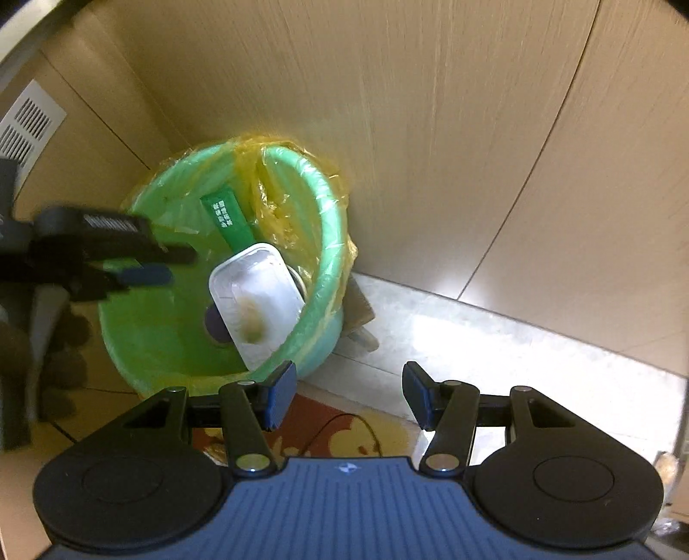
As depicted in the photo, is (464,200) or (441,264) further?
(441,264)

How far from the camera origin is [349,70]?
0.220m

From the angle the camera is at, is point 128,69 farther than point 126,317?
No

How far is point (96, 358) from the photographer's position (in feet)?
1.385

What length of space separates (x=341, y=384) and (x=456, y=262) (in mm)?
431

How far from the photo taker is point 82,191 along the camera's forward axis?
1.161ft

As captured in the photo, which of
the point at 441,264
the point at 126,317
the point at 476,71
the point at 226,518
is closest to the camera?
the point at 226,518

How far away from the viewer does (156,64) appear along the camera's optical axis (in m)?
0.245

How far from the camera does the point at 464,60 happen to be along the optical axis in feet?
0.565

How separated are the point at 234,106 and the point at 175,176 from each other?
0.132 m

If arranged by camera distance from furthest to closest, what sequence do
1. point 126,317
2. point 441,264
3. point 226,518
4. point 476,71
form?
1. point 441,264
2. point 126,317
3. point 476,71
4. point 226,518

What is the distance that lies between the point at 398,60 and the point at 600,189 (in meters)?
0.206

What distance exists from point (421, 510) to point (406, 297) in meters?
0.752

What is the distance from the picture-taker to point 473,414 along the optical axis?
0.248 feet

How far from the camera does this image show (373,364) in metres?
0.762

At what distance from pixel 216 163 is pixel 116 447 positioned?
1.275 feet

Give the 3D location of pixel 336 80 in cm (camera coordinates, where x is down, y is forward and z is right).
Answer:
(-18.4, 23.4, -0.9)

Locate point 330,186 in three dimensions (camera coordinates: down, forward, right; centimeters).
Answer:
(-11.2, 32.1, -1.8)

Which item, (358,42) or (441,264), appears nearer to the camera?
(358,42)

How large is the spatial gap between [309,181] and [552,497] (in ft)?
1.083

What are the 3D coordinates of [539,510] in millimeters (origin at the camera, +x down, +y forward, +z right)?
(37, 39, 33)

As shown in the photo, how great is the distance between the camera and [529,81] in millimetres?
162

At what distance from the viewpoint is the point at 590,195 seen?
22.6cm
